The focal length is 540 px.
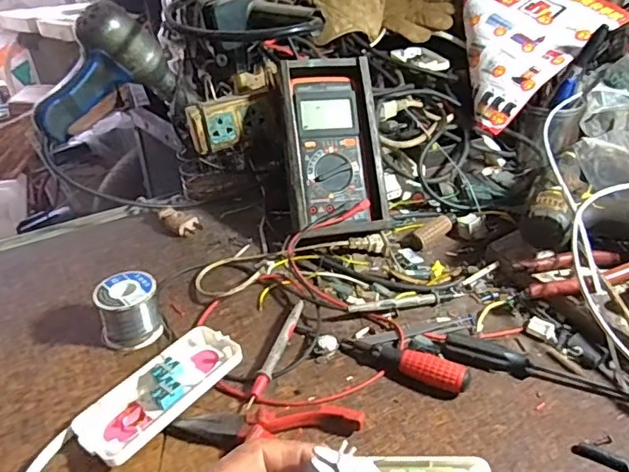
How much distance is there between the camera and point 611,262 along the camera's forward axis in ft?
1.705

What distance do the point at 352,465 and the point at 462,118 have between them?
0.586m

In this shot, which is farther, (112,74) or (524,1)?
(524,1)

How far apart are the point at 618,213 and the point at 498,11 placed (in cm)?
39.7

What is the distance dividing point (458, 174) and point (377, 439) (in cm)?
38.6

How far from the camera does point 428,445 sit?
417 mm

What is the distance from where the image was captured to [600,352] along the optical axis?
47.3 cm

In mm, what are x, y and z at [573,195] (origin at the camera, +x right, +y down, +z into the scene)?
(272, -44, 550)

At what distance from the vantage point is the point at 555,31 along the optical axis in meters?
0.717

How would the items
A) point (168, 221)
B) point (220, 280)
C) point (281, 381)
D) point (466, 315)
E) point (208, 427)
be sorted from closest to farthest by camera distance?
point (208, 427) → point (281, 381) → point (466, 315) → point (220, 280) → point (168, 221)

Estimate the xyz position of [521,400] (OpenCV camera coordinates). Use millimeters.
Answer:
(171, 133, 447)

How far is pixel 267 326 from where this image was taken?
52.9 centimetres

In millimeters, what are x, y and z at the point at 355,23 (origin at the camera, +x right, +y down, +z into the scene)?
(61, -311, 769)

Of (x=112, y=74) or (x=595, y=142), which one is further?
(x=595, y=142)

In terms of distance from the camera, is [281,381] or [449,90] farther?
[449,90]

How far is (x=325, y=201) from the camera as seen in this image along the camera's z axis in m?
0.616

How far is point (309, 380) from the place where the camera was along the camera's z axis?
0.474 metres

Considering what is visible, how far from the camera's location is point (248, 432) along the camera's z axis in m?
0.415

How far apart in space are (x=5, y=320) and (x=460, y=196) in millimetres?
519

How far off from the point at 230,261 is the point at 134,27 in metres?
0.271

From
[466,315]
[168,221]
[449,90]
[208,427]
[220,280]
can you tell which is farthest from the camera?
[449,90]

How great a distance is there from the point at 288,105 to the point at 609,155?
1.311 ft

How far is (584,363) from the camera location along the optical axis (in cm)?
47.4
